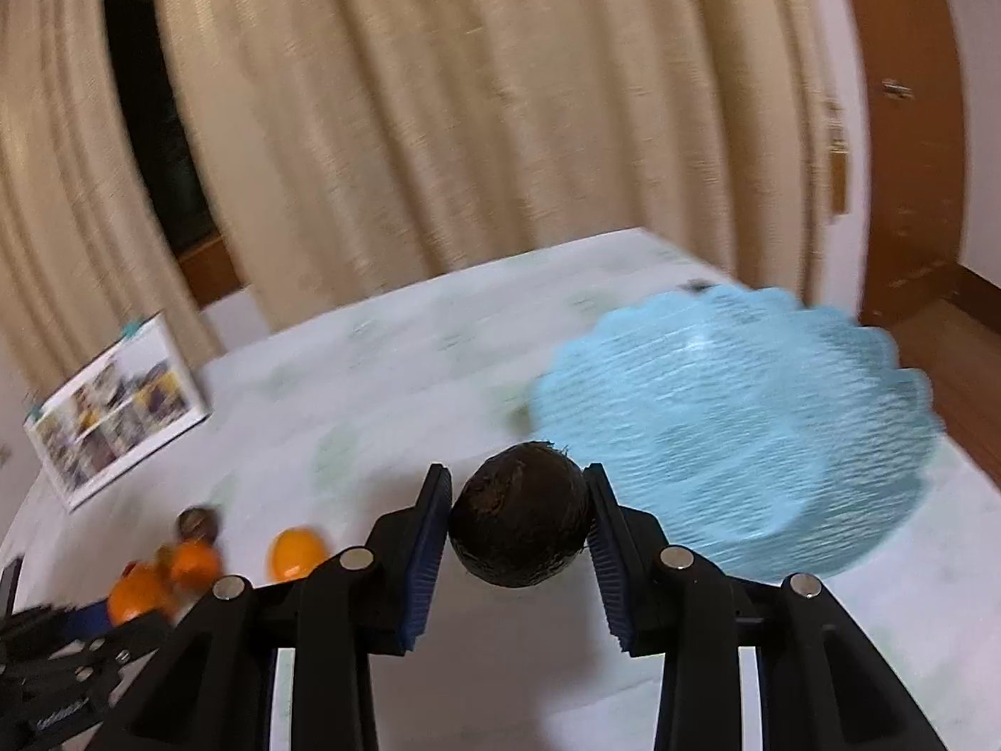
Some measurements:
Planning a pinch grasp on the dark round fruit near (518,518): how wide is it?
3.3 centimetres
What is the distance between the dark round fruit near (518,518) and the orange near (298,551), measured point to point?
17.2 centimetres
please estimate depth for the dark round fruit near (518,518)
10.0 centimetres
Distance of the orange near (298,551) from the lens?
20.5 centimetres
